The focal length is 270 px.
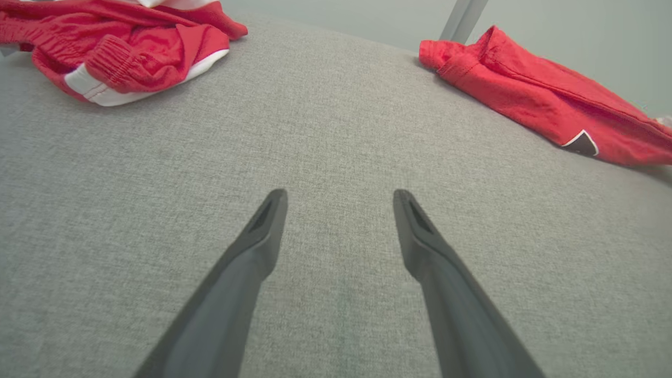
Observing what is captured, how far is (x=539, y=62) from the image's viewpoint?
0.958ft

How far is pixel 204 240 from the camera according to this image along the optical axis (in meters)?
0.139

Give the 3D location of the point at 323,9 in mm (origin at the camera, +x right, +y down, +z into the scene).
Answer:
(-29, -432, 622)

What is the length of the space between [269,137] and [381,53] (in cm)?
23.6

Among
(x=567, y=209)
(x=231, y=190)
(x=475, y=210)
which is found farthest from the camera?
(x=567, y=209)

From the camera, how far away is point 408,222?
0.086 meters

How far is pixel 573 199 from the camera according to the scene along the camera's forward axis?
0.223 meters

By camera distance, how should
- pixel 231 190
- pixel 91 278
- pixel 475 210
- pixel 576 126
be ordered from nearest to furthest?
pixel 91 278
pixel 231 190
pixel 475 210
pixel 576 126

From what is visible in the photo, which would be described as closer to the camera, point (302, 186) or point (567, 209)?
point (302, 186)

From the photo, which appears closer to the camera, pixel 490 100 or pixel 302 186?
pixel 302 186

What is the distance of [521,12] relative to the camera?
0.623 metres

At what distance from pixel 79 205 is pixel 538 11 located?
0.907 meters

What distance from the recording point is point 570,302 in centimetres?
16.6

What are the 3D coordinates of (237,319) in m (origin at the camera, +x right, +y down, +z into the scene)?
(-0.025, 0.034, 0.068)

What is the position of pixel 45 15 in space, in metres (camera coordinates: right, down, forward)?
(-0.233, -0.140, 0.189)

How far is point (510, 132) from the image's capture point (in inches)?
10.68

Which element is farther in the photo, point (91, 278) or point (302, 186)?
point (302, 186)

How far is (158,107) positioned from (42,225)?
0.334ft

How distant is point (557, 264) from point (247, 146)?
0.228 meters

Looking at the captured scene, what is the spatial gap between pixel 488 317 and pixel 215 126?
7.48 inches

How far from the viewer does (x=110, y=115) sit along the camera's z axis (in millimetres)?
173

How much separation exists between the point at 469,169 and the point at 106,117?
0.888 feet

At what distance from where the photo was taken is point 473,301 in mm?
62
